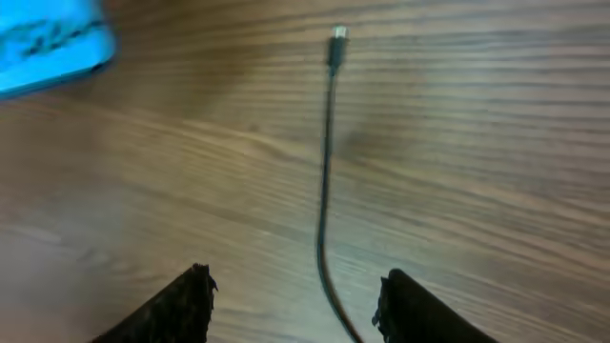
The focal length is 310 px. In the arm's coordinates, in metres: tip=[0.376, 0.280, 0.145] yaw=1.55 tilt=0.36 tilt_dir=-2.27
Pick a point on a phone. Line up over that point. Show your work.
Phone: at (48, 43)
Going straight down, the gripper lands at: (358, 177)
Offset right in the image ~ -0.080 m
Offset up in the image ~ 0.071 m
Image right, in the arm's axes = (cos(yaw), sin(yaw)) = (cos(1.55), sin(1.55)) = (0.021, 1.000)
Image up, in the arm's axes = (-sin(yaw), cos(yaw)) = (-1.000, 0.021)
Move = offset right * image right + offset up * image up = -0.080 * (0.021, 1.000) + 0.071 * (-1.000, 0.021) = (-0.073, -0.079) m
Goal = tip + move = (0.376, 0.280) + (-0.073, -0.079) = (0.303, 0.201) m
Distance to move = sqrt((-0.073)**2 + (-0.079)**2) = 0.108 m
Lined up already (within 0.02 m)? 0.108 >= 0.02, so no
